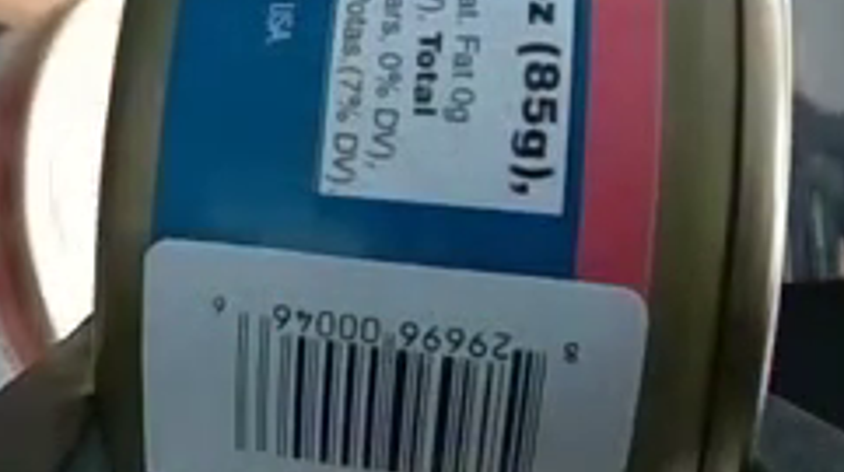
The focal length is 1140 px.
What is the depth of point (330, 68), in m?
0.078
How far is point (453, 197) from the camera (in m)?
0.075
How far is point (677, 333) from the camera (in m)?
0.073
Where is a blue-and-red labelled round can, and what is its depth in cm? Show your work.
Pixel: (453, 131)
Edges: (108, 176), (774, 234)
Size in the image = √((774 − 108)² + (234 − 176)²) = 669 px
Actual size ≈ 4.5 cm
Depth = focal length × actual size ÷ size in the image = 1140 × 4.5 ÷ 669 = 7.7 cm
